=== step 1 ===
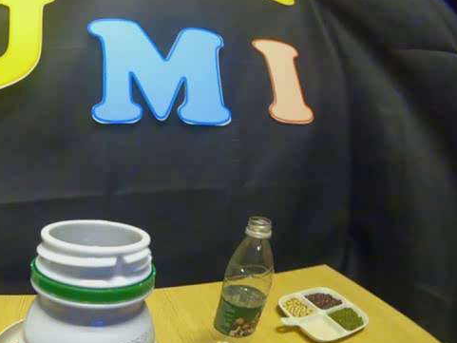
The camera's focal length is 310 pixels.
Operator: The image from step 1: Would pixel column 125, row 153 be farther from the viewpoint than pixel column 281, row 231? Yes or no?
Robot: No
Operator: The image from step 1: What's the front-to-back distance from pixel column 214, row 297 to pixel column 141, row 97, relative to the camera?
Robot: Something like 99 millimeters.
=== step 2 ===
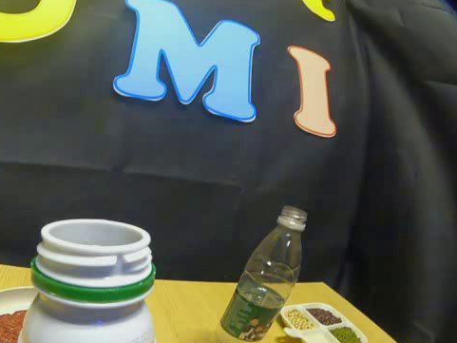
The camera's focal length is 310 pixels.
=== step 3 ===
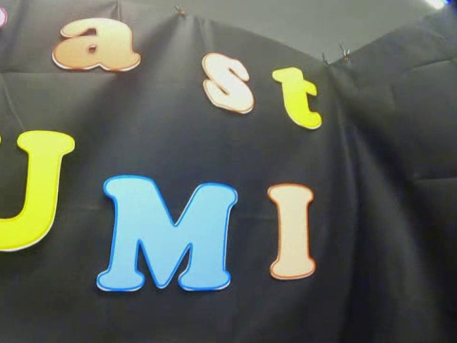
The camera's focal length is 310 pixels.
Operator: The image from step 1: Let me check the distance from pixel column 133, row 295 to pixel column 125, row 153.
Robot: Best guess: 579 millimeters.
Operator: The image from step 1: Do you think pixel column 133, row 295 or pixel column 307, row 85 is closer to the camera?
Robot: Pixel column 133, row 295.
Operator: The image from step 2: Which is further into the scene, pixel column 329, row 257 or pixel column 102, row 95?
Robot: Pixel column 329, row 257 lies farther out.
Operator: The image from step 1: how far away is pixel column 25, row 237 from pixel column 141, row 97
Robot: About 422 millimeters apart.
